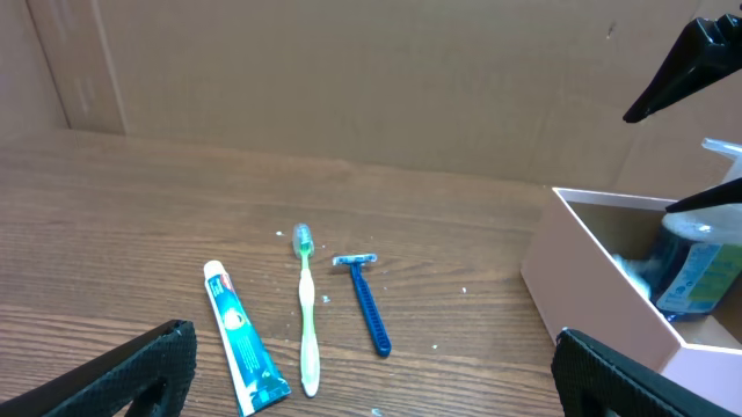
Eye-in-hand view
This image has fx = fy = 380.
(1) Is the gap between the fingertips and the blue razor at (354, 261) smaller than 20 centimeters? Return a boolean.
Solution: false
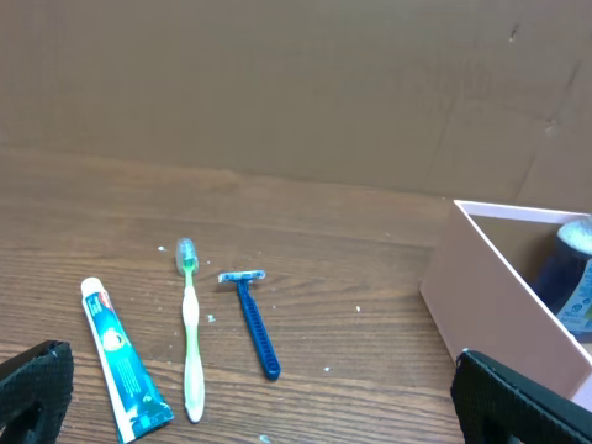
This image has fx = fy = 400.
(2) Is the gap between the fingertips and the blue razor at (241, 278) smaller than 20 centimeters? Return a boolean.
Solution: false
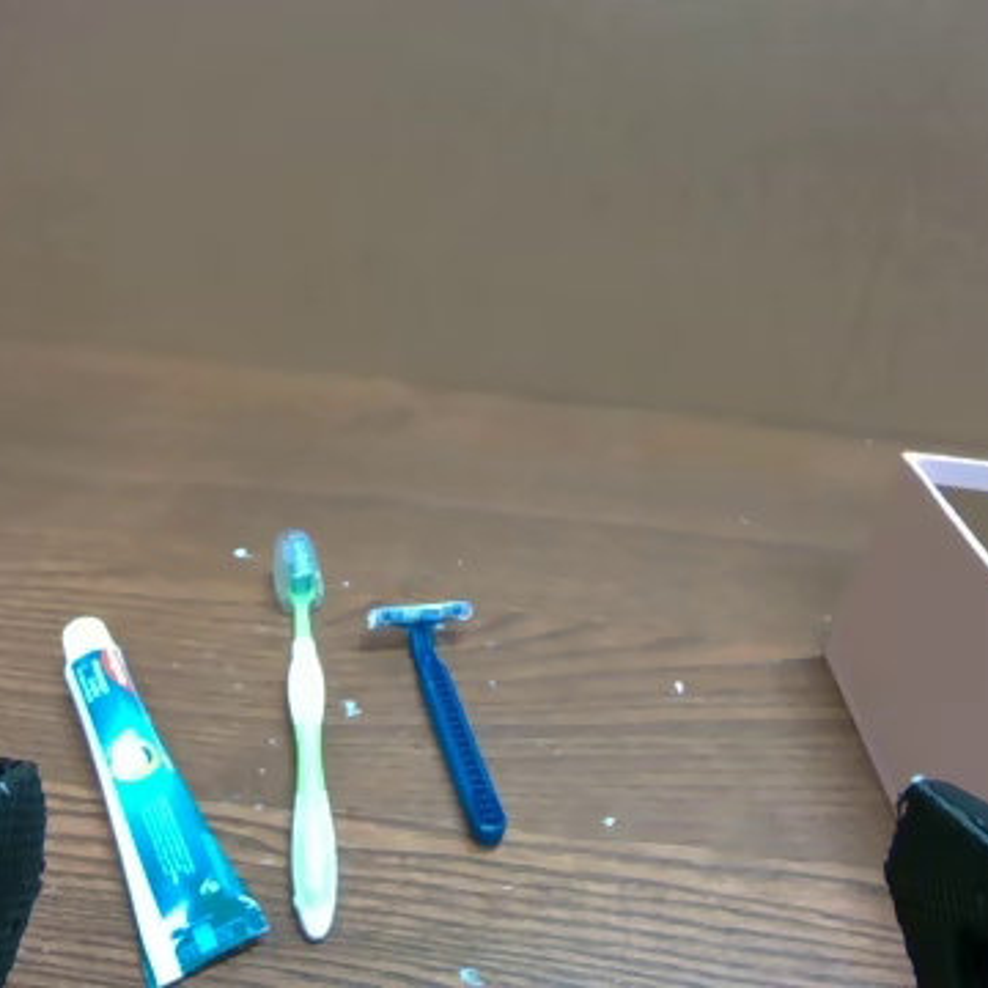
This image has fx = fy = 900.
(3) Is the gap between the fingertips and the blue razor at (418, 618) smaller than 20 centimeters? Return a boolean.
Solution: false
